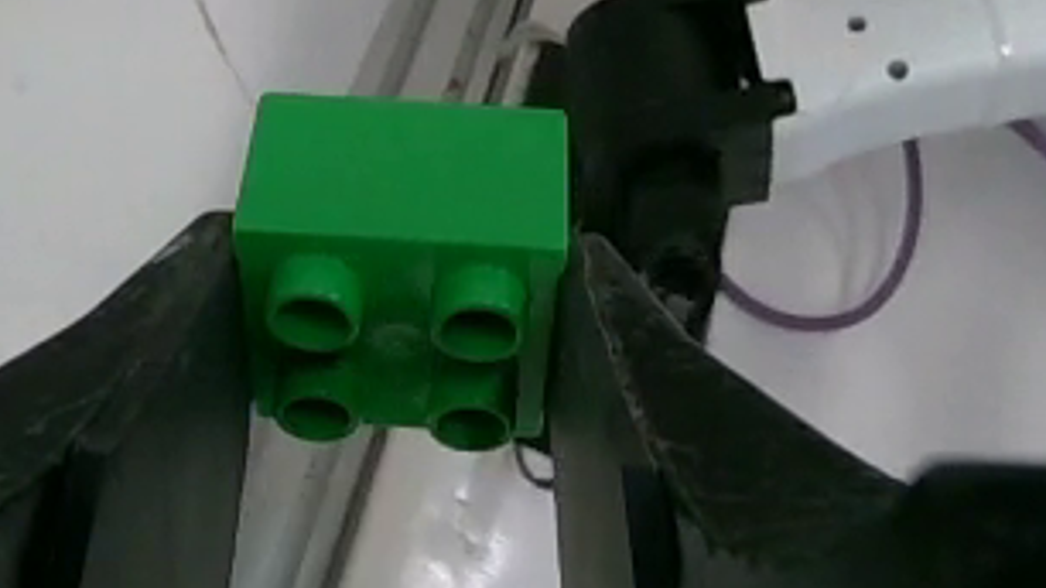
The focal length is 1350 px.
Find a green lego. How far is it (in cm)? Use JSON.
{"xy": [398, 223], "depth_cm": 12.7}
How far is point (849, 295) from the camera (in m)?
0.65
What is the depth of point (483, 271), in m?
0.13
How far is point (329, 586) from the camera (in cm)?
47.4
